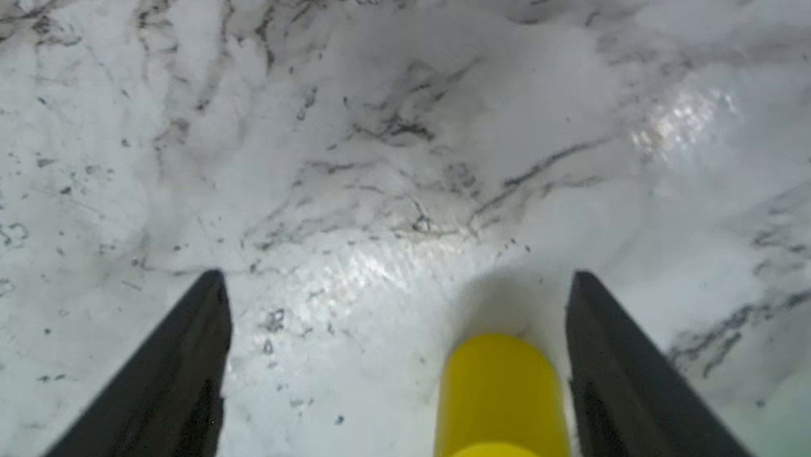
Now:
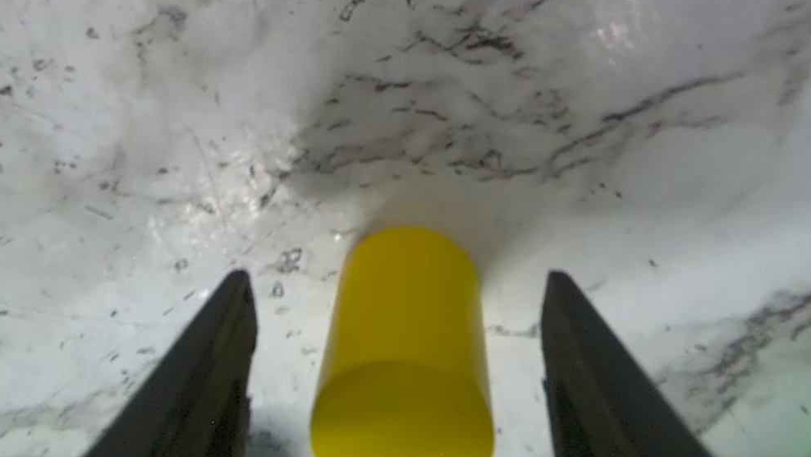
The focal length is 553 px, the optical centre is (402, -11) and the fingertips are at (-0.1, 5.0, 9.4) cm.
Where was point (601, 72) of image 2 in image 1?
[496, 146]
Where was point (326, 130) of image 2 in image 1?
[294, 207]
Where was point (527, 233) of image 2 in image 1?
[460, 288]
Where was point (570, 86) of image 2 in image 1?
[474, 159]
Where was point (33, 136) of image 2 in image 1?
[84, 226]
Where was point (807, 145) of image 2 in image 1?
[674, 196]
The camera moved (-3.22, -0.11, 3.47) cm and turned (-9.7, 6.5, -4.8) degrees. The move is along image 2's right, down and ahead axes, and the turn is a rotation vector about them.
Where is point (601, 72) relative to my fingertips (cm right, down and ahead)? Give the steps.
Match in image 1: (496, 146)
Lens distortion: small
With the camera's turn undone = (496, 146) rotated by (9.7, -6.5, 4.8) degrees = (421, 52)
Parallax in x = 421 - 601 = -180 px
Pixels from centre = 421 - 402 = 19 px
Depth = (focal length * move right - pixels from centre * move ahead) / parallax = (553 * (-3.22) - 19 * 3.47) / (-180) = (-1780.66 - 65.93) / (-180) = -1846.59 / (-180) = 10.3 cm
Right of the camera = (x - centre x) * depth / focal length = (601 - 402) * 10.3 / 553 = 3.7 cm
Down from the camera = (y - centre y) * depth / focal length = (72 - (-11)) * 10.3 / 553 = 1.5 cm
Offset = (right, down, depth) - fingertips = (3.7, 1.5, 10.3) - (-0.1, 5.0, 9.4) = (3.8, -3.5, 0.9) cm
Between the fingers? no
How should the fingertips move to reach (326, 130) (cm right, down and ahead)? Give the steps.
Match in image 1: (294, 207)
Lens distortion: small
With the camera's turn undone = (294, 207) rotated by (9.7, -6.5, 4.8) degrees = (220, 97)
Parallax in x = 220 - 326 = -106 px
Pixels from centre = 220 - 402 = -182 px
Depth = (focal length * move right - pixels from centre * move ahead) / parallax = (553 * (-3.22) - (-182) * 3.47) / (-106) = (-1780.66 - (-631.54)) / (-106) = -1149.12 / (-106) = 10.8 cm
Right of the camera ~ -1.5 cm
Down from the camera ~ 2.6 cm
Offset = (right, down, depth) - fingertips = (-1.5, 2.6, 10.8) - (-0.1, 5.0, 9.4) = (-1.4, -2.4, 1.4) cm
Between the fingers? no
